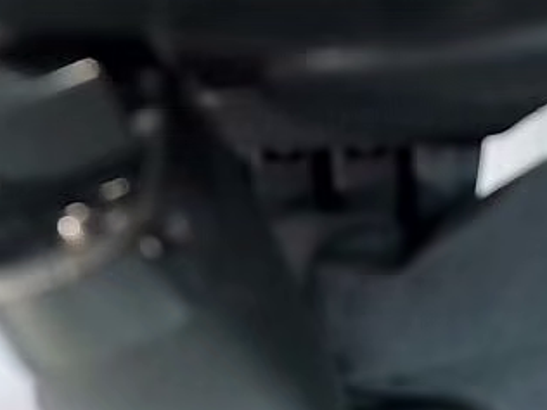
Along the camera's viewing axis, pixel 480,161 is 9 cm out.
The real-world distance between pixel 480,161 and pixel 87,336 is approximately 7 cm.
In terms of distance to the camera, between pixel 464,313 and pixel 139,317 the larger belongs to pixel 464,313.
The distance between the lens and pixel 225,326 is 7 cm.
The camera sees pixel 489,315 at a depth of 9 cm.
